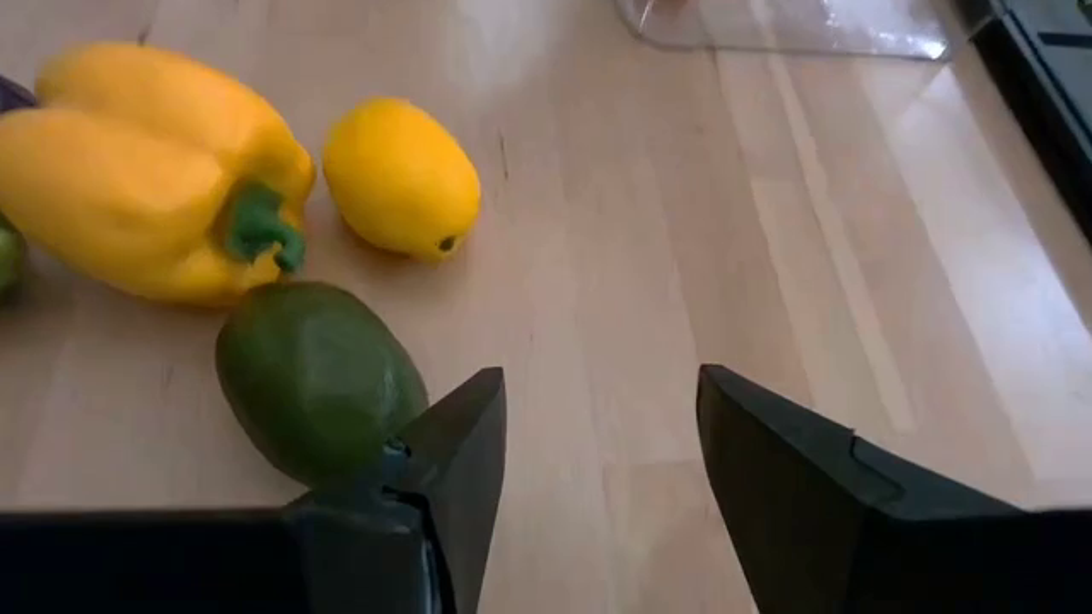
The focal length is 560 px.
[INFO] the yellow pepper-the lemon closer to camera: The yellow pepper.
[INFO] the lemon breadth: 6.2 cm.
[INFO] measured depth of the green avocado: 15.2 cm.
